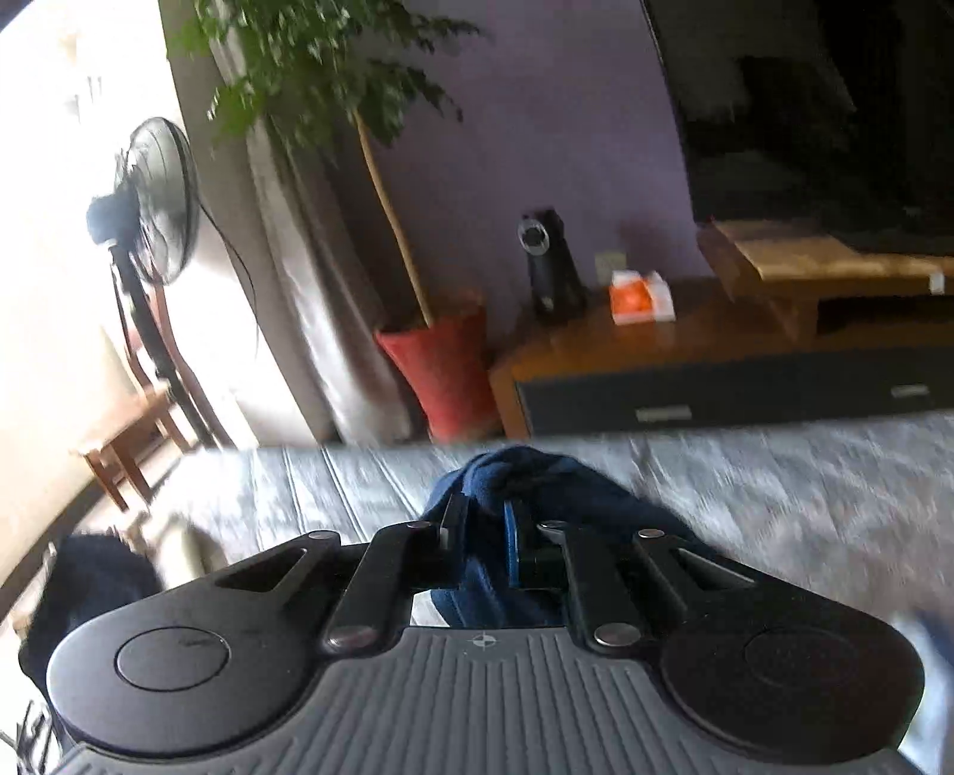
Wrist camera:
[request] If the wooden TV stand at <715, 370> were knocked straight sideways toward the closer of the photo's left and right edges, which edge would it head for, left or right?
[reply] right
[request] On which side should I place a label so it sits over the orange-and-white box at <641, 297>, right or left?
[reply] right
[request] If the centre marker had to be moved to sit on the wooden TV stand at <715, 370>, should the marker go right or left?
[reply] right
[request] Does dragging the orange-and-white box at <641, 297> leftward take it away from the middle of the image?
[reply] no
